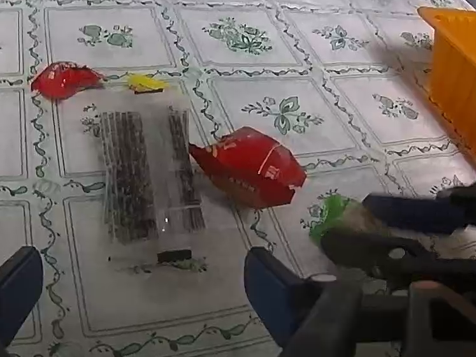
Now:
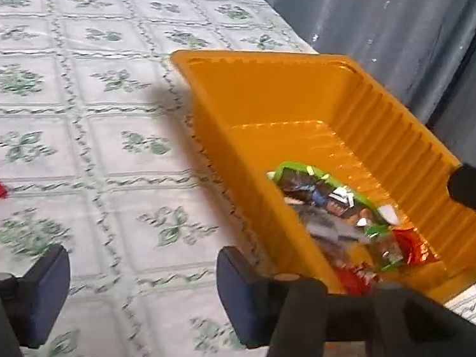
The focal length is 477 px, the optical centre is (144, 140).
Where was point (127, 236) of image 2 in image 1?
hidden
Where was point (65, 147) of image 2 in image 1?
[329, 113]
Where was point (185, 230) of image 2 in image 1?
hidden
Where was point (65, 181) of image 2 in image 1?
[349, 153]
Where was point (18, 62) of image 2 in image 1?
[231, 16]
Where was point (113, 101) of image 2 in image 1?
[346, 60]
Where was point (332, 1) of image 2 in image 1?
out of view
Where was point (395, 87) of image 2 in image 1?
out of view
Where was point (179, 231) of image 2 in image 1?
hidden
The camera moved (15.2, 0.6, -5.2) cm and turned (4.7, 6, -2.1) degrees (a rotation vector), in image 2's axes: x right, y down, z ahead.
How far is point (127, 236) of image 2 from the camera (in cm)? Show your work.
Match in image 1: hidden, so can't triangulate
Depth by eye ~ 30.8 cm
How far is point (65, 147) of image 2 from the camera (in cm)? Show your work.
Match in image 1: (329, 113)
Lens distortion: too large to triangulate
Depth by eye ~ 36.3 cm
